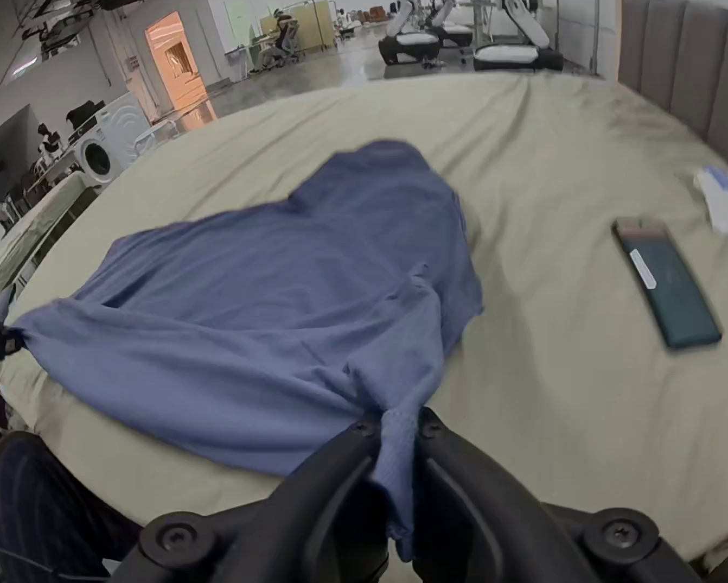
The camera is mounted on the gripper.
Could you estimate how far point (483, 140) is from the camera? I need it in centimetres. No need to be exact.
It's about 44cm away.
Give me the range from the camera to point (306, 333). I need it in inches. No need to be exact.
About 10in from the camera.
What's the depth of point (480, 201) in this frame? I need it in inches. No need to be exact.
It's roughly 13in from the lens.
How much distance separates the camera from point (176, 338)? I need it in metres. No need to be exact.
Estimated at 0.27m.
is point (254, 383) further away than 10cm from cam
yes
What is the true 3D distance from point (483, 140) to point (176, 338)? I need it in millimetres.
The distance is about 505mm.
